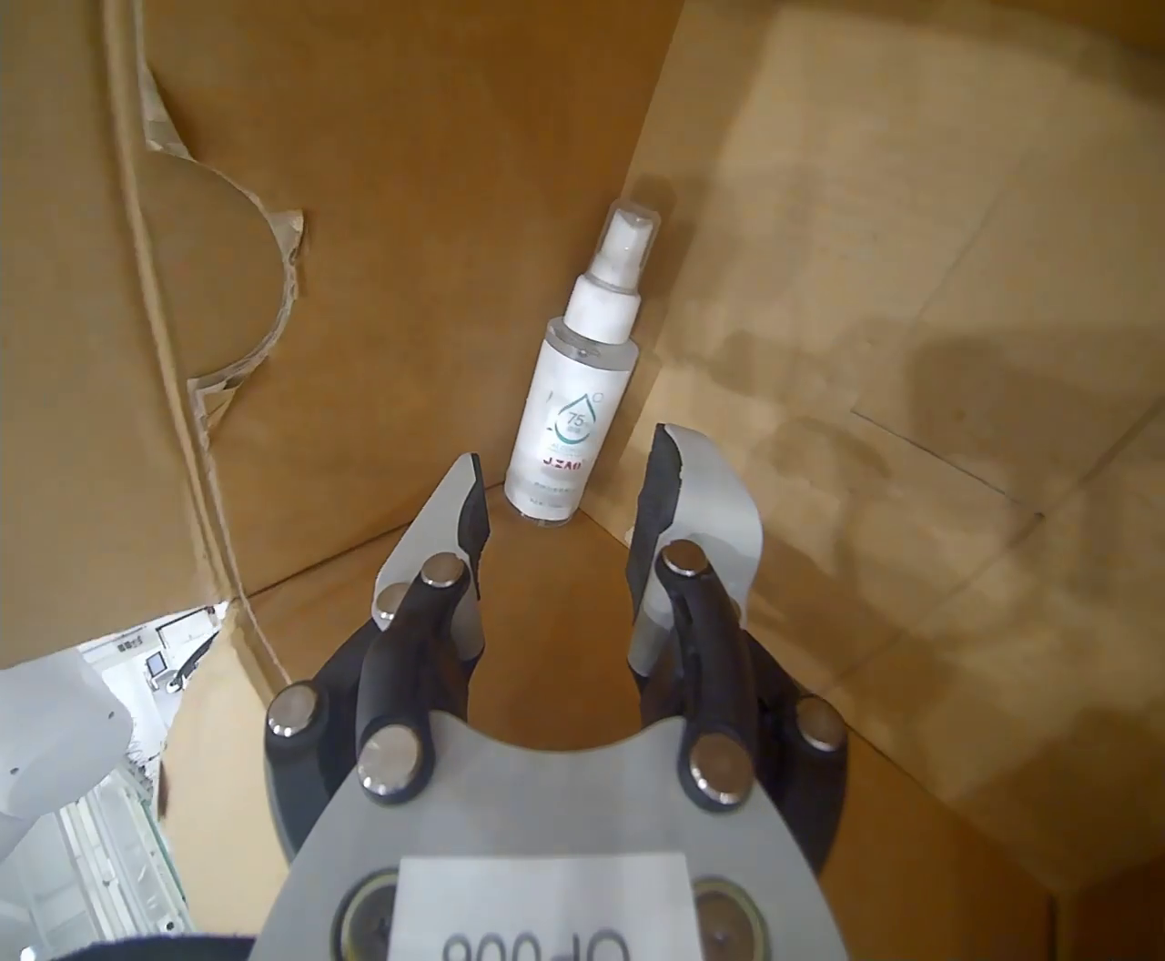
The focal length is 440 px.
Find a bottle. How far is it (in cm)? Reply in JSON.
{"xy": [588, 355], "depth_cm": 16.6}
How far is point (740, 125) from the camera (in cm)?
13.3
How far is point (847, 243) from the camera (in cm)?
12.5
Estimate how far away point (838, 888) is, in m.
0.132
